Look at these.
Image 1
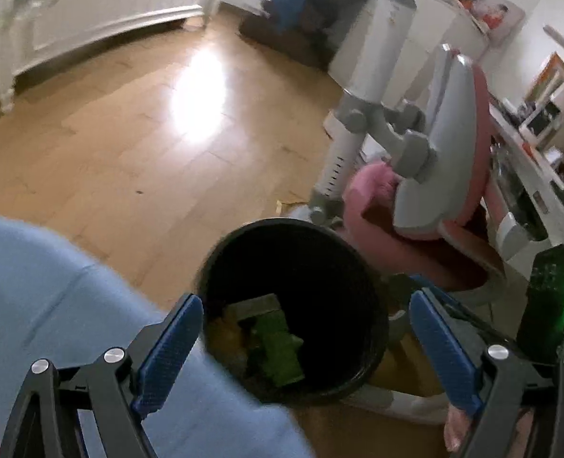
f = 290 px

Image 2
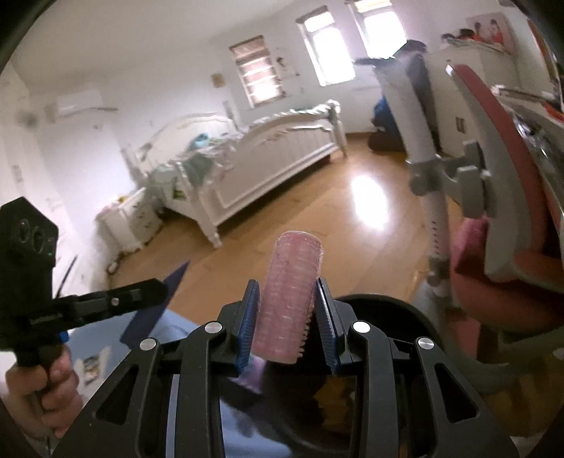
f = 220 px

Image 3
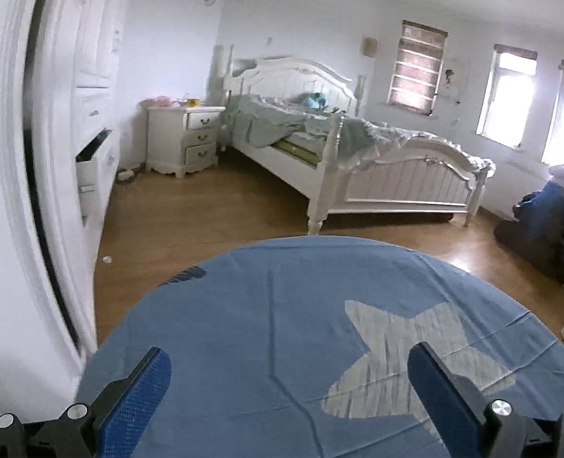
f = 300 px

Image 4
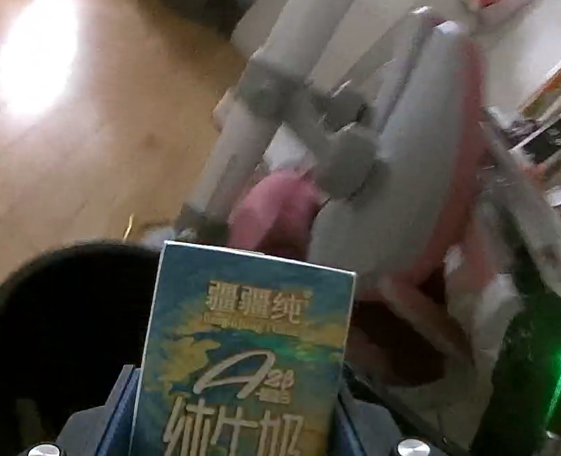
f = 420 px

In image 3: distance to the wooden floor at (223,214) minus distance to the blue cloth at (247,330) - 62.1 inches
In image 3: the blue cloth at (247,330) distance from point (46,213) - 19.1 inches
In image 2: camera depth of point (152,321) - 5.2 inches
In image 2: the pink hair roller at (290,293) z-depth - 4.3 inches
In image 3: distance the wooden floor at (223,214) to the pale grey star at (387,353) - 65.3 inches
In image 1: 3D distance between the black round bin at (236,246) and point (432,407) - 30.7 inches
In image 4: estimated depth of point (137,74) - 57.3 inches
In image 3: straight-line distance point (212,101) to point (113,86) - 61.4 inches
